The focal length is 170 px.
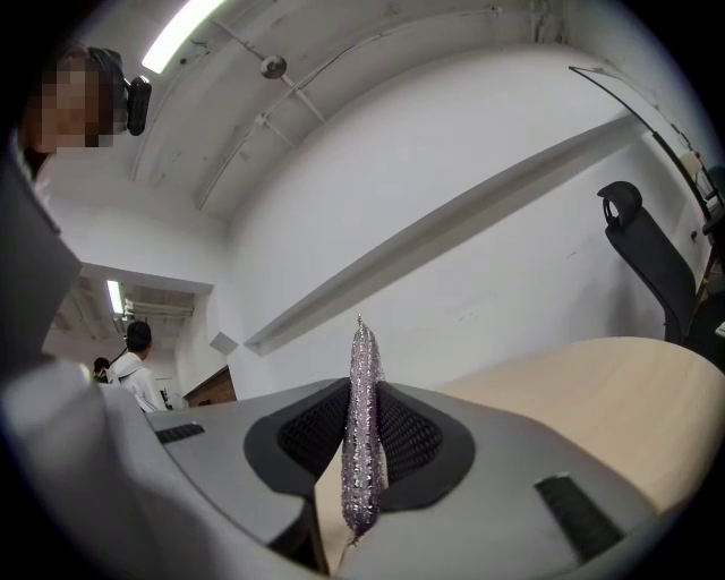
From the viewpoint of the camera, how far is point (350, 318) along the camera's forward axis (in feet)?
3.385

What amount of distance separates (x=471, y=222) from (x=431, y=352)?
70.1 cm

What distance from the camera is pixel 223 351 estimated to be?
1.404 metres

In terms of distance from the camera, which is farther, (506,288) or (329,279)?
(329,279)

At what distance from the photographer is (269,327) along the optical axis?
122.1cm

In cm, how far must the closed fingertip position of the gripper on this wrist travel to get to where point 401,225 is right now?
79.4

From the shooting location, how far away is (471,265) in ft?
2.483

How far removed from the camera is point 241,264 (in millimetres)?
1488

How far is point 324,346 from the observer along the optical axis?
1.096 metres

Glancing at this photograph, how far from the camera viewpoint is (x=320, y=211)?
1.058m

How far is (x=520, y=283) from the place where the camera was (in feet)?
2.097

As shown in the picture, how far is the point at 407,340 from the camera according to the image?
864mm

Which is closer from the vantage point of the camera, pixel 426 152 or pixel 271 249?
pixel 426 152

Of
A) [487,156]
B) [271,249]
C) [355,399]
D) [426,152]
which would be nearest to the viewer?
[355,399]

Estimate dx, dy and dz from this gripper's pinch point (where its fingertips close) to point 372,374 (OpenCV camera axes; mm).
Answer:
(11, -1, -4)

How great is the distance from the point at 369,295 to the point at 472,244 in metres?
0.618

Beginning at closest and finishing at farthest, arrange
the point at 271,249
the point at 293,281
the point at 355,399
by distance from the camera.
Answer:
the point at 355,399 < the point at 293,281 < the point at 271,249

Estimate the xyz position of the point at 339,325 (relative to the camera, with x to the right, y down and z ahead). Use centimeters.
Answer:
(-16.4, 20.9, 106.3)

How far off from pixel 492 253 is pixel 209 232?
2619 millimetres

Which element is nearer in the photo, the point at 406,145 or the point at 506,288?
the point at 506,288

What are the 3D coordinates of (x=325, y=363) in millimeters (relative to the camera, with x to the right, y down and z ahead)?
(-263, 467, 1075)

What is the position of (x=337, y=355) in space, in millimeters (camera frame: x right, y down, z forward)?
(-179, 397, 1044)

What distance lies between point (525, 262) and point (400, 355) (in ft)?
2.557

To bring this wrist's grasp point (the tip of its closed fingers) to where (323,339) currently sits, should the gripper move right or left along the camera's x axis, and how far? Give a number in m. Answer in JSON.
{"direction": "left", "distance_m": 0.273}

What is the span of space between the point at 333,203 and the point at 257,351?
1.443 metres

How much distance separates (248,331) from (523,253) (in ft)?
6.408

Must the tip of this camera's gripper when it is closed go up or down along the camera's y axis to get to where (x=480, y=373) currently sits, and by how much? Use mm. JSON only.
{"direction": "down", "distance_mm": 312}
